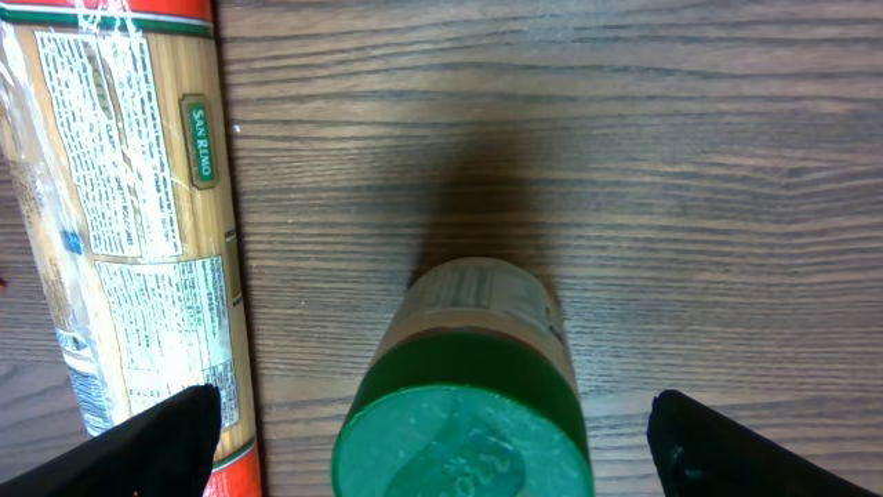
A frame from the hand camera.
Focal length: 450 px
- gripper-frame offset to the green lid: 0.2 in to the right, 0.2 in down and 0.0 in forward.
